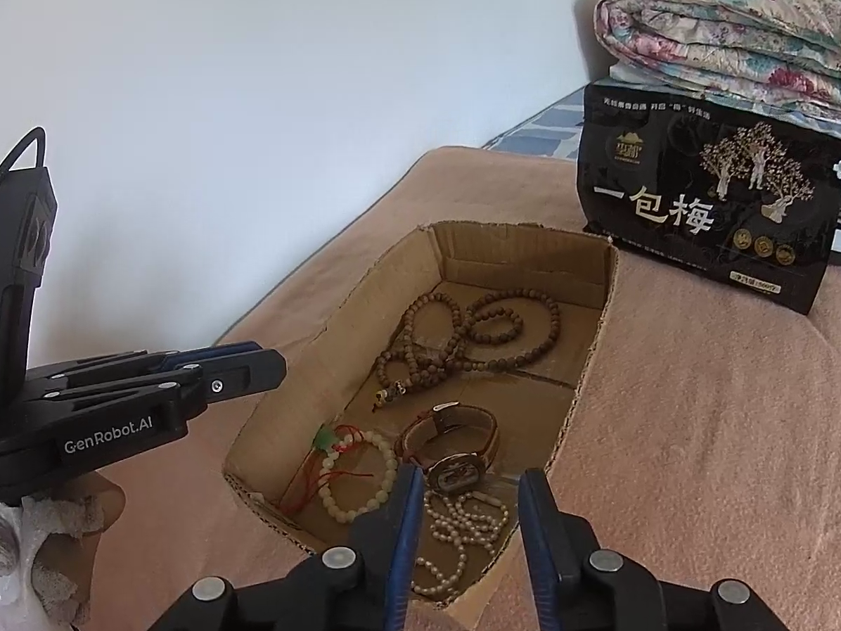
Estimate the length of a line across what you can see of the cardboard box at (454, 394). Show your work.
True size ≈ 17.5 cm
Opposite edges: (323, 329), (557, 445)
Apparent size = √((557 − 323)² + (445 − 329)²) = 261 px
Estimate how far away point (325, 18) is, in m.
0.38
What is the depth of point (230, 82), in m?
0.33
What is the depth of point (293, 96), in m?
0.40
